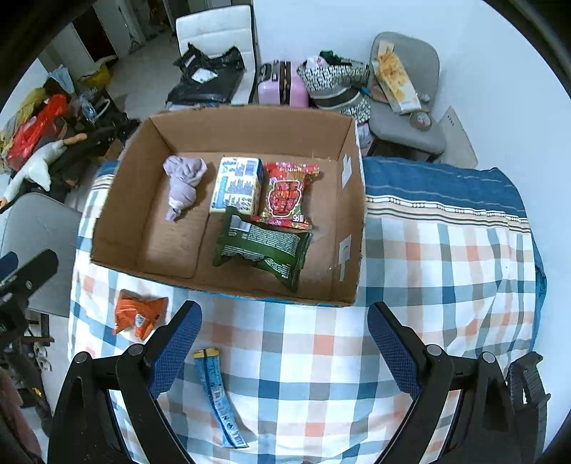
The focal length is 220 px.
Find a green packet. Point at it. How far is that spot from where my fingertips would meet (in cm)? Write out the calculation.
Where the fingertips would meet: pixel (286, 302), depth: about 12.9 cm
Green packet: pixel (278, 253), depth: about 25.8 cm
Ahead = object depth - fingertip depth = 25.8 - 12.9 = 12.9 cm
Right of the fingertips: about -0.8 cm
Down from the fingertips: about -2.3 cm
Distance = sqrt(ahead^2 + right^2 + down^2) = sqrt(12.9^2 + (-0.8)^2 + (-2.3)^2) = 13.1 cm
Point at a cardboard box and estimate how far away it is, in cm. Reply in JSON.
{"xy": [135, 242], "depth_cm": 29.6}
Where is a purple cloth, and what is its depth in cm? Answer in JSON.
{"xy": [185, 173], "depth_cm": 29.8}
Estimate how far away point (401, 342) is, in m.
0.071
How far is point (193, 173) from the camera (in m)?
0.307
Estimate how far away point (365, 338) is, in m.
0.269
